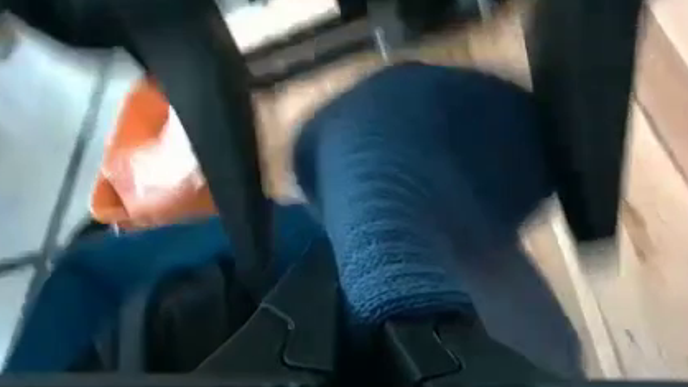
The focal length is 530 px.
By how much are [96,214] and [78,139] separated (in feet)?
7.265

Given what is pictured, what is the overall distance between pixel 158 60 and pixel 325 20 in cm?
56.5

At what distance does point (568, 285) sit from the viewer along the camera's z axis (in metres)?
0.389

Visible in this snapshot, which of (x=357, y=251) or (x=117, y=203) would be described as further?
(x=117, y=203)

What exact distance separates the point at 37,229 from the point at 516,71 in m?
2.247

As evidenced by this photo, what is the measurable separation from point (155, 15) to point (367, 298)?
0.077 m

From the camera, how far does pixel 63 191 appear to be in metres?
2.258

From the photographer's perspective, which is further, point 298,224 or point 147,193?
point 147,193

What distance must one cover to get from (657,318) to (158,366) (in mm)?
318

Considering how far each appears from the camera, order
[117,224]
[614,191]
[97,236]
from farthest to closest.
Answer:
[117,224] → [97,236] → [614,191]

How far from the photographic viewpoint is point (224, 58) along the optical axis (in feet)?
0.386

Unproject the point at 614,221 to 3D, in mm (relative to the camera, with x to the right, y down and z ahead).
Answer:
(53, 5, 110)

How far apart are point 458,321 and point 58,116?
3027mm

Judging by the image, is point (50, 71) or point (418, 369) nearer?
point (418, 369)

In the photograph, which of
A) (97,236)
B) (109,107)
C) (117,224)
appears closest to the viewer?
(97,236)

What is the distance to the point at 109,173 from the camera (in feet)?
1.794

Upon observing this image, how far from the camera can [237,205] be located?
0.113 metres

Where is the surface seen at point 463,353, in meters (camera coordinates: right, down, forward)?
(0.014, 0.019, 0.065)

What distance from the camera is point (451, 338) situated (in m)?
0.068

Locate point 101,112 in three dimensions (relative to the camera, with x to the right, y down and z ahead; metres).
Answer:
(-1.193, -0.397, 2.503)

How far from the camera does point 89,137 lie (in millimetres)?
2418

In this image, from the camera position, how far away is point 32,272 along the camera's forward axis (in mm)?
2018

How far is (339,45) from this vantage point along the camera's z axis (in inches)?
24.21
